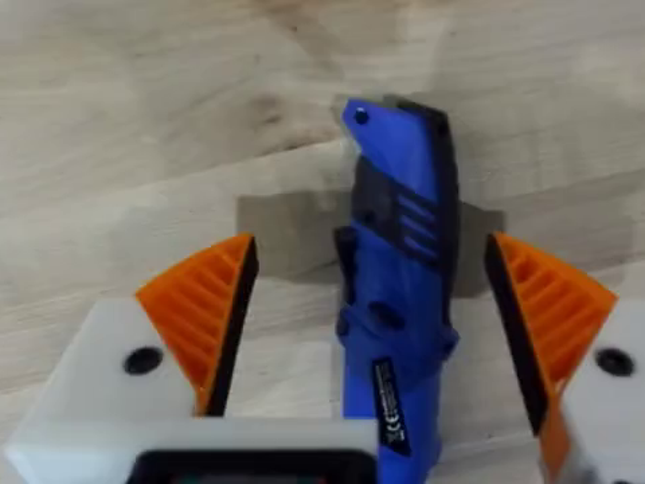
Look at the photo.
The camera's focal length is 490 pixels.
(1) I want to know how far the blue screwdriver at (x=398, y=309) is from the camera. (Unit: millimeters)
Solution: 210 mm.
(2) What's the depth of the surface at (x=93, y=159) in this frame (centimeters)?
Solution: 25.1 cm.
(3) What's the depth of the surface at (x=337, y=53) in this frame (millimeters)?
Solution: 224 mm.
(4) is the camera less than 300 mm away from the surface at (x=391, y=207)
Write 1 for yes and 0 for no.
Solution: 1
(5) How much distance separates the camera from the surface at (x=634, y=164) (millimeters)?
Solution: 220 mm.
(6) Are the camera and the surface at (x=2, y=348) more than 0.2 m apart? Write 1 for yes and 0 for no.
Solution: 1
